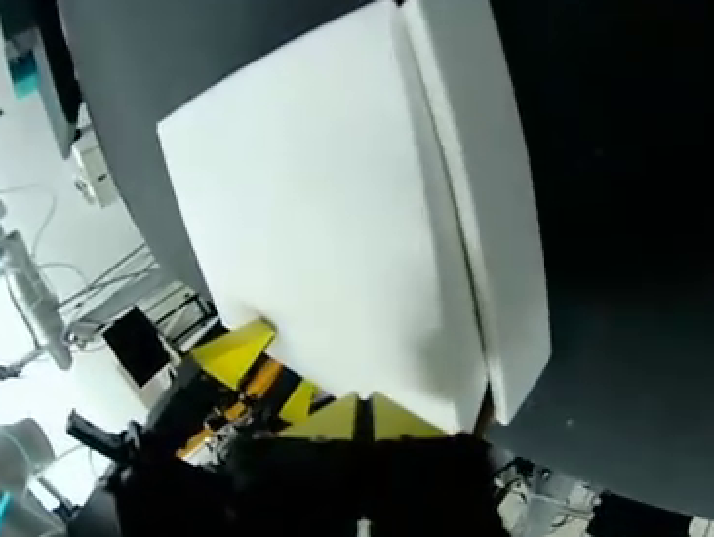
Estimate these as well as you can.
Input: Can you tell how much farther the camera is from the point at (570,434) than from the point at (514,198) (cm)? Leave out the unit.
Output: 6
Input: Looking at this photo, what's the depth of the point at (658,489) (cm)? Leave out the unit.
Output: 15
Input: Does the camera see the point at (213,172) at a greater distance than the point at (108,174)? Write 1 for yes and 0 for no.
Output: 0
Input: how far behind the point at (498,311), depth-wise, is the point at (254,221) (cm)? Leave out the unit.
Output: 5
